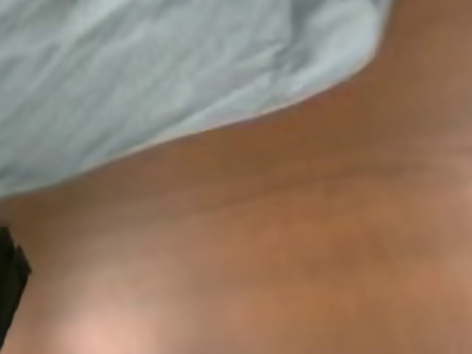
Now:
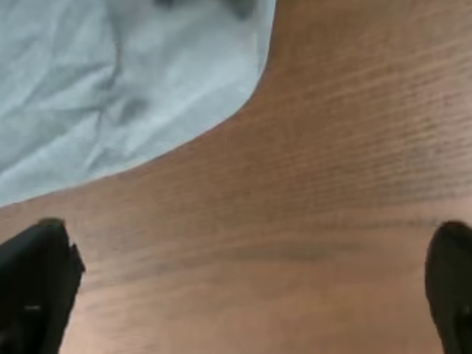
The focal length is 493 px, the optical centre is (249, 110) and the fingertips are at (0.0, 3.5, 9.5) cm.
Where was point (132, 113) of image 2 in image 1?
[297, 69]
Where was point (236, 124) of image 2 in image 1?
[358, 78]
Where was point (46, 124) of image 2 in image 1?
[239, 77]
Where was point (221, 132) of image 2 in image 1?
[348, 83]
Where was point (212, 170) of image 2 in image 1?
[338, 109]
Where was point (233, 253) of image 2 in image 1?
[343, 170]
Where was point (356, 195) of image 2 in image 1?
[426, 129]
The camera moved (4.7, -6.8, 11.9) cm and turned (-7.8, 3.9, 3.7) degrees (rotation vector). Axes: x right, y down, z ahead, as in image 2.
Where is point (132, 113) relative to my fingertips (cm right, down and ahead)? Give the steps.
In image 1: (297, 69)
Lens distortion: small
Without the rotation = (297, 69) rotated by (7.8, -3.9, -3.7) degrees = (259, -1)
Disparity in x = 259 - 132 = 127 px
Pixels from centre = 259 - 249 = 10 px
Depth = (focal length × move right - pixels from centre × move ahead) / disparity = (493 × 4.7 - 10 × 11.9) / 127 = (2317.1 - 119) / 127 = 2198.1 / 127 = 17.3 cm
Right of the camera = (x - centre x) × depth / focal length = (132 - 249) × 17.3 / 493 = -4.1 cm
Down from the camera = (y - centre y) × depth / focal length = (113 - 110) × 17.3 / 493 = 0.1 cm
From the fingertips = (right, down, depth) - fingertips = (-4.1, 0.1, 17.3) - (0.0, 3.5, 9.5) = (-4.1, -3.4, 7.8) cm
Between the fingers? no
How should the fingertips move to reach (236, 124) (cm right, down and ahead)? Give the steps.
In image 1: (358, 78)
Lens distortion: small
Without the rotation = (358, 78) rotated by (7.8, -3.9, -3.7) degrees = (321, 4)
Disparity in y = 4 - 124 = -120 px
Pixels from centre = 4 - 110 = -106 px
Depth = (focal length × move down - pixels from centre × move ahead) / disparity = (493 × (-6.8) - (-106) × 11.9) / (-120) = (-3352.4 - (-1261.4)) / (-120) = -2091 / (-120) = 17.4 cm
Right of the camera = (x - centre x) × depth / focal length = (236 - 249) × 17.4 / 493 = -0.5 cm
Down from the camera = (y - centre y) × depth / focal length = (124 - 110) × 17.4 / 493 = 0.5 cm
From the fingertips = (right, down, depth) - fingertips = (-0.5, 0.5, 17.4) - (0.0, 3.5, 9.5) = (-0.5, -3.0, 7.9) cm
Between the fingers? no
